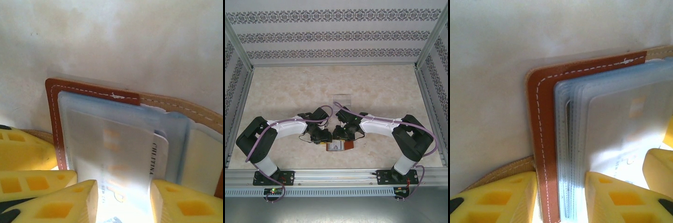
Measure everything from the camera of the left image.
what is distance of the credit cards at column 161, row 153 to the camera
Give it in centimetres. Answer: 8.3 cm
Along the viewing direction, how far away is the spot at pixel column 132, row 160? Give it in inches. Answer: 3.6 in
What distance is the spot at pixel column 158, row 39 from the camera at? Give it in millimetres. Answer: 77 mm
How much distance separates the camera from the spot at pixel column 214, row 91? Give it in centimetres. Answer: 7.3 cm
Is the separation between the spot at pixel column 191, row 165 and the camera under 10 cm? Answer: Yes
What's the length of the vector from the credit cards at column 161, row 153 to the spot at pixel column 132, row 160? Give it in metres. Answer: 0.016 m
